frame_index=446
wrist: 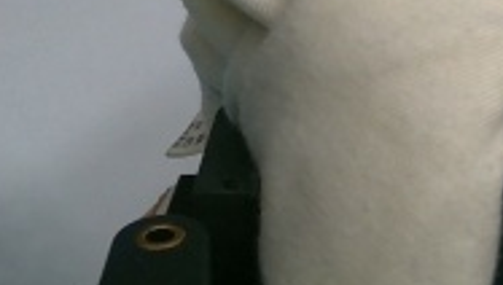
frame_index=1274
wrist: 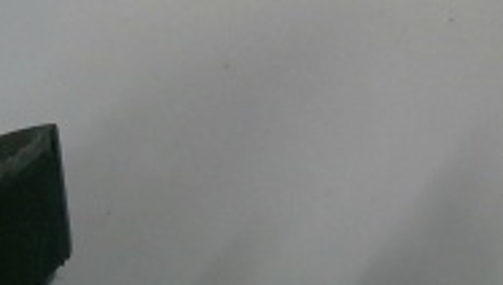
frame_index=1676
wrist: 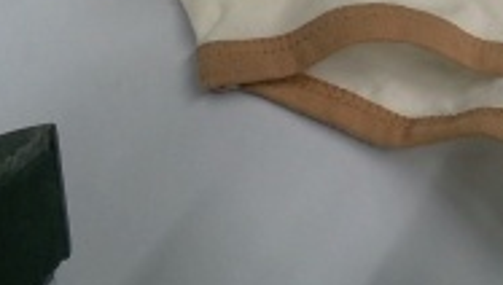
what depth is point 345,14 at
approx. 14.0 cm
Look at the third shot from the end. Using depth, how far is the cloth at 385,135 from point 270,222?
approx. 1.9 cm
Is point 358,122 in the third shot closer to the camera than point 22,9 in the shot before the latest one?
yes
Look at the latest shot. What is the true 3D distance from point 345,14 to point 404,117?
approx. 2.9 cm
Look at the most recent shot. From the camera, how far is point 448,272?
approx. 12.9 cm
